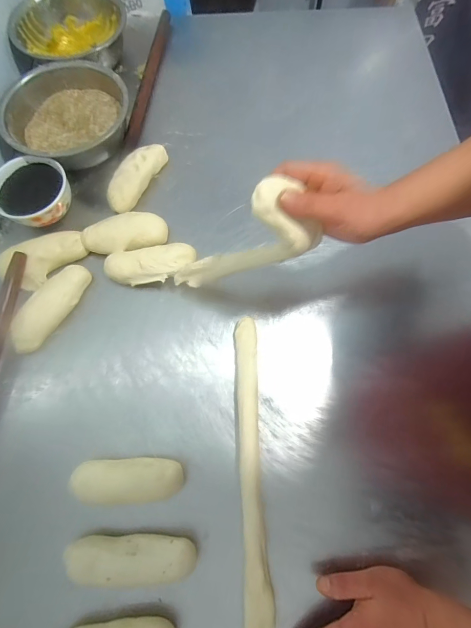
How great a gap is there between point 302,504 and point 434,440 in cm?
19.7

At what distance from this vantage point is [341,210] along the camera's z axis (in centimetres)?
29.2

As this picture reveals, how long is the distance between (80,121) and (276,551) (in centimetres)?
72.7

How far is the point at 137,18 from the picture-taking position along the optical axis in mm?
712

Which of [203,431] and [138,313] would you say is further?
[138,313]

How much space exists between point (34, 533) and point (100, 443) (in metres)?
0.13

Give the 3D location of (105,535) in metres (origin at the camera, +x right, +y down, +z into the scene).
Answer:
(-0.153, 0.262, 0.390)

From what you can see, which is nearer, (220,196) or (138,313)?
(138,313)

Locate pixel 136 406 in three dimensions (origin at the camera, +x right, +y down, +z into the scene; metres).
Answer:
(-0.133, 0.125, 0.445)

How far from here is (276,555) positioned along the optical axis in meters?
0.39

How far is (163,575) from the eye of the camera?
35.9cm

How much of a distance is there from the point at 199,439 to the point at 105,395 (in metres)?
0.14

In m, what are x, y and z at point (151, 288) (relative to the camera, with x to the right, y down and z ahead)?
(-0.125, -0.039, 0.489)

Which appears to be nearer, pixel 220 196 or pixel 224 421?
pixel 224 421

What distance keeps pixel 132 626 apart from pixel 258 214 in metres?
0.45

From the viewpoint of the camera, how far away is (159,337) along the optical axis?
47.1 centimetres

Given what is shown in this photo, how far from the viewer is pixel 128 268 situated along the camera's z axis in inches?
18.57

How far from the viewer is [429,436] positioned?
1.414ft

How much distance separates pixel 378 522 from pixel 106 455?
1.169ft

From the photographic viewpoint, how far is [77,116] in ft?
1.89

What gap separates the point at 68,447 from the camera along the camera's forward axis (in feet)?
1.47
